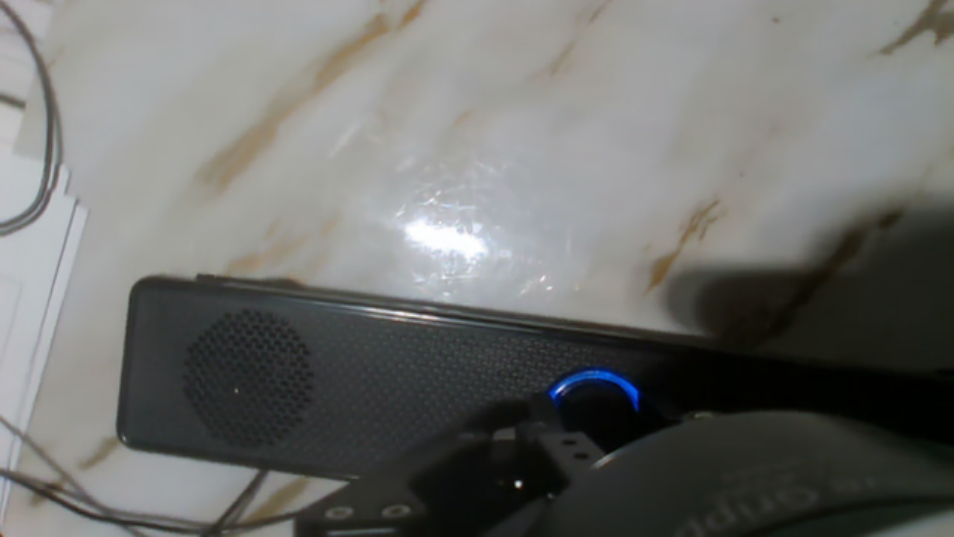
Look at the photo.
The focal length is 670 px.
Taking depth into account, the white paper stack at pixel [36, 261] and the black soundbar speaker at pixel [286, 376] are 6 inches apart.
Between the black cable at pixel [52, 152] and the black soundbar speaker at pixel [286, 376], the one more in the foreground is the black soundbar speaker.
